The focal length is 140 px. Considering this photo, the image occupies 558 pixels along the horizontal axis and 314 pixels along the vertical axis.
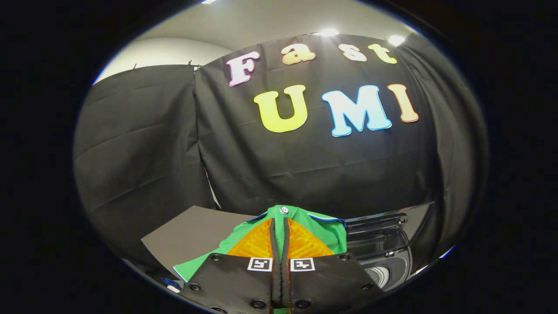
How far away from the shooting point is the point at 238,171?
94.2 centimetres

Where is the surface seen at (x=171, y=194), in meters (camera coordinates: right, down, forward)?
(-0.717, 0.232, 0.688)

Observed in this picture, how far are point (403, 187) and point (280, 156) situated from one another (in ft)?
2.853

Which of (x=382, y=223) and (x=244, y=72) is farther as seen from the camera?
(x=244, y=72)

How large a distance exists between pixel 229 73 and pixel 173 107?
19.48 inches

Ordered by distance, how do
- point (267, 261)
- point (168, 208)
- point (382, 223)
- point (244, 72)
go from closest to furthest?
point (267, 261) → point (382, 223) → point (168, 208) → point (244, 72)

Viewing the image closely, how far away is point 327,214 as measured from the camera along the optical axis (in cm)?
87.3

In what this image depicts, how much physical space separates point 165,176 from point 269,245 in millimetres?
932

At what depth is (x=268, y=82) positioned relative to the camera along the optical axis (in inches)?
31.08

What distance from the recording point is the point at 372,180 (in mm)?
732

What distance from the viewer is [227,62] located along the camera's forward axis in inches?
30.54

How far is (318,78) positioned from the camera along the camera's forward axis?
711 mm

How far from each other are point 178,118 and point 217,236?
35.62 inches

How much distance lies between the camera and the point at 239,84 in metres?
0.810

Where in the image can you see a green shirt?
(305, 220)

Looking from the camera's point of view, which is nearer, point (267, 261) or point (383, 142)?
point (267, 261)

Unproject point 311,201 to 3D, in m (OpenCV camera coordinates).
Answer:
(0.185, 0.287, 0.883)

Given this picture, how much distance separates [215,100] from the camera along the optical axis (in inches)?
33.21
